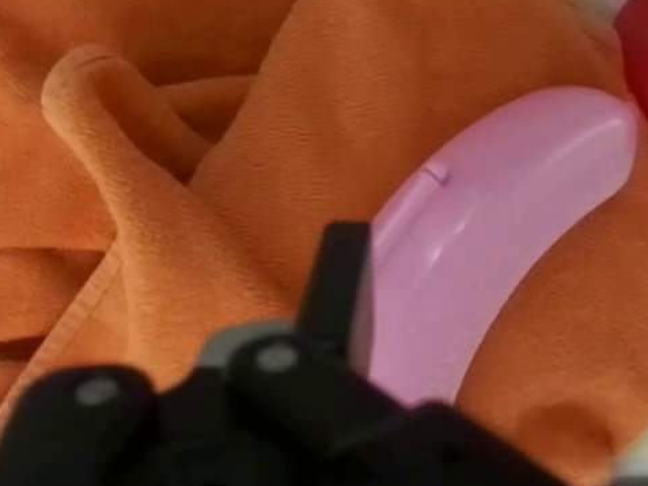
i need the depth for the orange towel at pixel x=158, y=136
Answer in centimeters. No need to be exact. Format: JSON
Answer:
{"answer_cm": 37}
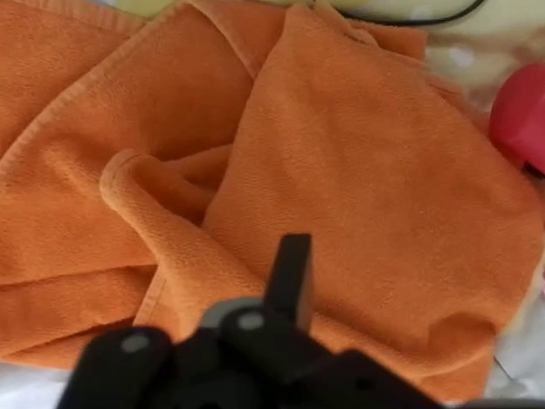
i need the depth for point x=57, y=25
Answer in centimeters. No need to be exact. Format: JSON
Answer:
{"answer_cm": 38}
